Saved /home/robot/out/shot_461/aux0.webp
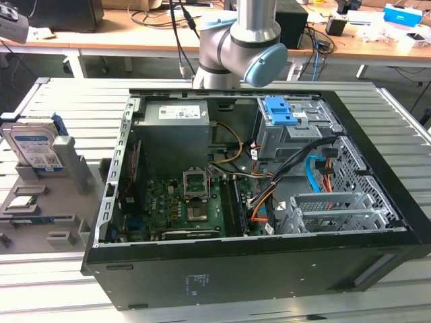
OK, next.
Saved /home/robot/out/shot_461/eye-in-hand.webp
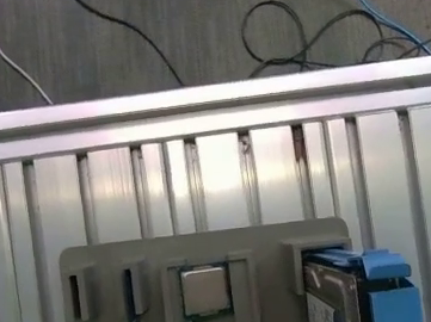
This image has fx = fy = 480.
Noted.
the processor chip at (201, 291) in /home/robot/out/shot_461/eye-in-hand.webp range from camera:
33 cm
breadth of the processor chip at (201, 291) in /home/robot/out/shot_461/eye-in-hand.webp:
3 cm
